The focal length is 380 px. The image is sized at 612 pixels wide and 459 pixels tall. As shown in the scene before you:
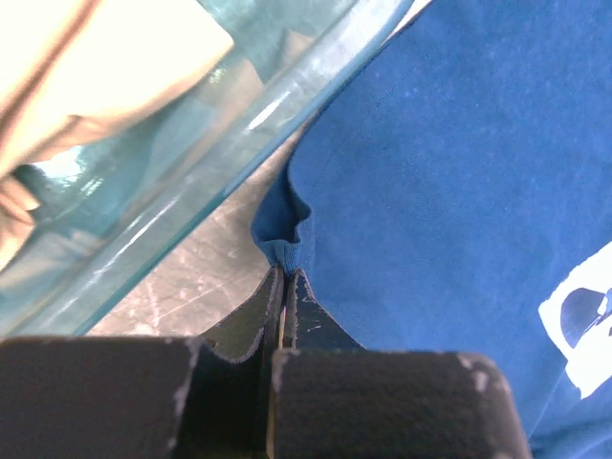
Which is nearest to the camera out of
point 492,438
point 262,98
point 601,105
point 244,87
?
point 492,438

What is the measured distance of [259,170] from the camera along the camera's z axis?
0.639ft

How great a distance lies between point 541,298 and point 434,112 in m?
0.20

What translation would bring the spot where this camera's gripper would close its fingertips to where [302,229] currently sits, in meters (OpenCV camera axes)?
(0.005, -0.019, 0.040)

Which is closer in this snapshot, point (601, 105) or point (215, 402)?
point (215, 402)

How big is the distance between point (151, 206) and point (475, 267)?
24.5 centimetres

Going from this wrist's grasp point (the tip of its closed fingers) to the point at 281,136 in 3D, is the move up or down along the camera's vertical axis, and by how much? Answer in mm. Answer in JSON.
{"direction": "up", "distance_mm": 46}

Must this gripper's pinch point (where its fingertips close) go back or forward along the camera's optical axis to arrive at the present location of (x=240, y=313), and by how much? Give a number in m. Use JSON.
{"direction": "back", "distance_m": 0.054}

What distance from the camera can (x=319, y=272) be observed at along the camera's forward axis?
0.759ft

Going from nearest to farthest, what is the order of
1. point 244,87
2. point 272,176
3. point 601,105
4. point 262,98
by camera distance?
point 262,98, point 244,87, point 272,176, point 601,105

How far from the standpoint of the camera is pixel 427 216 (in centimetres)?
24.7

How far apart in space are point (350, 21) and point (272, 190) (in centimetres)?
10.6

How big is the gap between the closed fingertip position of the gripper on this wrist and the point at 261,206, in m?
0.06

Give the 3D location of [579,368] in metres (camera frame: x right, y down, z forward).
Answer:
(0.279, 0.139, 0.376)

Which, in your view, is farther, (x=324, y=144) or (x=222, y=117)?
(x=324, y=144)

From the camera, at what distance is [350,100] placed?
200 mm

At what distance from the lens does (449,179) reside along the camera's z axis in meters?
0.24

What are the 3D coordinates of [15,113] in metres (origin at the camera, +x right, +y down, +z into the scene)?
(-0.090, -0.037, 0.116)

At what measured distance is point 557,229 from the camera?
29.0 cm

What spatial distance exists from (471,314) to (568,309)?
113mm

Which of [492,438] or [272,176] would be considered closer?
[492,438]

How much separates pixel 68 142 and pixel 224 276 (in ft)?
0.33

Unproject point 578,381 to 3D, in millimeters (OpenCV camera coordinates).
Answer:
(284, 155, 385)

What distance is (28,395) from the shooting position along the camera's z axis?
31 millimetres

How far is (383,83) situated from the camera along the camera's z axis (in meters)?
0.20

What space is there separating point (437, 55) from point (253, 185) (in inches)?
4.92

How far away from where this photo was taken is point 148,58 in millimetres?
128
